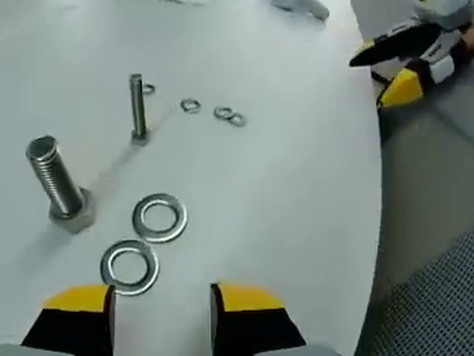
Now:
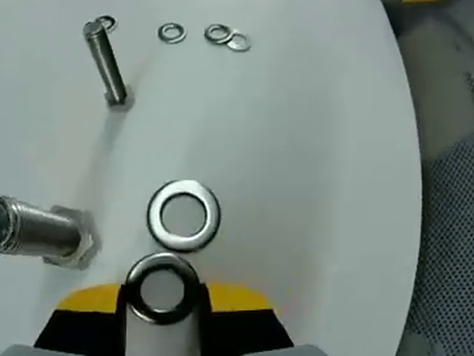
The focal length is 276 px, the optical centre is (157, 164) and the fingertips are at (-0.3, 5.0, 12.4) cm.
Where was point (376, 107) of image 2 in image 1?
[345, 184]
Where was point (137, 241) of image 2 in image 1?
[121, 226]
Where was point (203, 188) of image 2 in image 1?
[180, 204]
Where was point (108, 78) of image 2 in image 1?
[137, 117]
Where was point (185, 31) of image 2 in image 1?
[201, 106]
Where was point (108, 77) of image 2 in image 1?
[137, 116]
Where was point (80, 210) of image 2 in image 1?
[89, 191]
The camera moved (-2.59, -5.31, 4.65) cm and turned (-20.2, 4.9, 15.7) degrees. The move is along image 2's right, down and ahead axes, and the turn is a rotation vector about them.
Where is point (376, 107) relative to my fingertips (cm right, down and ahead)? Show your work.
Match in image 1: (345, 184)
Lens distortion: too large to triangulate
Depth ≈ 14.6 cm
Right of the camera ≈ 15.4 cm
Down from the camera ≈ -4.0 cm
From the fingertips = (right, down, depth) − fingertips = (15.4, -4.0, 14.6) − (-0.3, 5.0, 12.4) = (15.7, -9.0, 2.2) cm
Between the fingers? no
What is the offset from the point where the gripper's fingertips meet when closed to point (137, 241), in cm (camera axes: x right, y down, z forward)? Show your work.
Match in image 1: (121, 226)
Lens distortion: small
With the camera's turn undone = (121, 226) rotated by (20.2, -4.9, -15.7) degrees = (103, 139)
Shift in y = 139 − 241 = -102 px
Pixels from centre = 139 − 164 = -25 px
Depth = (focal length × move down − pixels from centre × move ahead) / shift = (276 × (-5.31) − (-25) × 4.65) / (-102) = (-1465.56 − (-116.25)) / (-102) = -1349.31 / (-102) = 13.2 cm
Right of the camera = (x − centre x) × depth / focal length = (137 − 157) × 13.2 / 276 = -1.0 cm
Down from the camera = (y − centre y) × depth / focal length = (241 − 164) × 13.2 / 276 = 3.7 cm
From the fingertips = (right, down, depth) − fingertips = (-1.0, 3.7, 13.2) − (-0.3, 5.0, 12.4) = (-0.7, -1.3, 0.8) cm
Between the fingers? maybe
